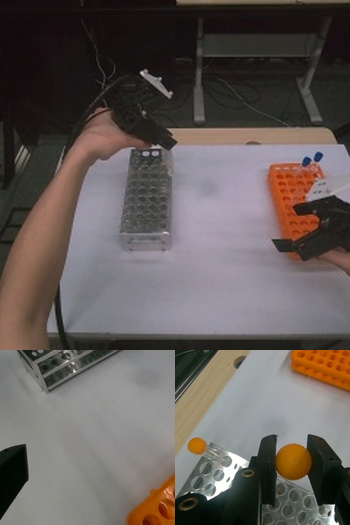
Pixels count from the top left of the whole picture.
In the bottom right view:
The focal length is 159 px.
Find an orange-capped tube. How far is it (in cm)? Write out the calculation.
Pixel: (294, 462)
Edge pixels: (293, 443), (293, 480)
Size in the image = 480 - 443 = 37 px
Physical size ≈ 2.0 cm
Distance from the camera = focal length · physical size / size in the image = 159 · 2.0 / 37 = 8.6 cm
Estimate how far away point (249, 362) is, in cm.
40.3
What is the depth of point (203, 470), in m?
0.244
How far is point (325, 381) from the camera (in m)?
0.369
